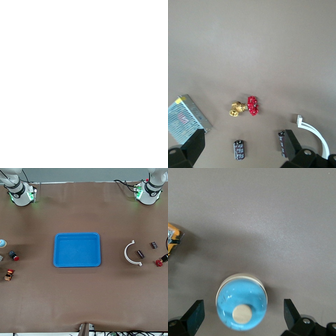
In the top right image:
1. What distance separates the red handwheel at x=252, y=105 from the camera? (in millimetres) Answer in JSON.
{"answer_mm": 338}
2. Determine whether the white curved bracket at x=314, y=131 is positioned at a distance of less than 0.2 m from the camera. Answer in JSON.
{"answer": false}
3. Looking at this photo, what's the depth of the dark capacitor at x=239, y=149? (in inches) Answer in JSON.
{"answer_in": 14.8}
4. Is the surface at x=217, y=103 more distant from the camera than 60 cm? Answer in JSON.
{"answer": false}
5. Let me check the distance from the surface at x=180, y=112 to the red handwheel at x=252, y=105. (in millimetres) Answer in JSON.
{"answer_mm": 213}
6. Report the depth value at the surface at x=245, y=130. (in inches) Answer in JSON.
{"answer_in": 15.6}
